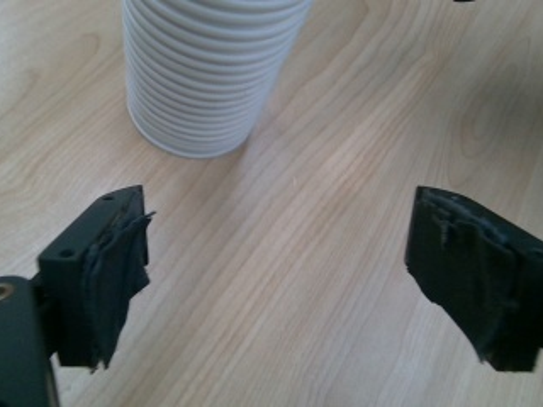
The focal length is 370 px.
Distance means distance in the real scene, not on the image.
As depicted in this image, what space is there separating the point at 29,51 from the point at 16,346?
194mm

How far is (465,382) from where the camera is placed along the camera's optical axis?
0.190 meters

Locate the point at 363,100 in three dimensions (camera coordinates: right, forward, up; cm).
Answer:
(6.0, 24.8, 6.8)

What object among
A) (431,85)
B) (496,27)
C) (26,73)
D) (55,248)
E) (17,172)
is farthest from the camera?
(496,27)

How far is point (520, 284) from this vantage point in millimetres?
70

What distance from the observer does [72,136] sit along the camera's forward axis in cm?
17.5

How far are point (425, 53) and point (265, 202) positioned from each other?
0.190m

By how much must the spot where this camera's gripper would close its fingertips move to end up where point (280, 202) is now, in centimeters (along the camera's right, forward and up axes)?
(0.4, 8.5, 0.2)

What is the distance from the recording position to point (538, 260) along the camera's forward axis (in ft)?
0.224

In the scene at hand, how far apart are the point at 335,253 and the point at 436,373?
75mm

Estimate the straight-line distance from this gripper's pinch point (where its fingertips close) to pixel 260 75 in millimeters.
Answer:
67

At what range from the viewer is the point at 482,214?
83 millimetres

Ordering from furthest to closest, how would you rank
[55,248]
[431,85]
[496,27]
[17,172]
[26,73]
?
[496,27]
[431,85]
[26,73]
[17,172]
[55,248]

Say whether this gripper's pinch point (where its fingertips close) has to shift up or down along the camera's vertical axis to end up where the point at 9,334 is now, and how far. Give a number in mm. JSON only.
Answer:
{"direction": "down", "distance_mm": 18}

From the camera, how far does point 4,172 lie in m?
0.158

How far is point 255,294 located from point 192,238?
0.040 m

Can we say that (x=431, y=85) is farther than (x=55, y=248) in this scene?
Yes

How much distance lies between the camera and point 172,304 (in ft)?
0.524

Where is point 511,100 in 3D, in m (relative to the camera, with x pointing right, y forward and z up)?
(0.183, 0.297, 0.079)

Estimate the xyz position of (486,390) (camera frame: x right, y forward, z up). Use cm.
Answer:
(10.6, 19.1, -9.3)

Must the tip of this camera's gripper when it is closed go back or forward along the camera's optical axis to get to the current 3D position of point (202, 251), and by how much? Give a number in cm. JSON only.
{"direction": "forward", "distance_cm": 6.1}

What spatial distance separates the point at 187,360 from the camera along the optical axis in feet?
0.501

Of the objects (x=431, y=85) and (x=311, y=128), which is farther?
(x=431, y=85)

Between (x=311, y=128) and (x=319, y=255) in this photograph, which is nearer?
(x=319, y=255)

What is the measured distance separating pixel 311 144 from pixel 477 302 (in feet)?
0.499

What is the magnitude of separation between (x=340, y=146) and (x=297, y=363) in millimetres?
125

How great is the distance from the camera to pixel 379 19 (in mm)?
289
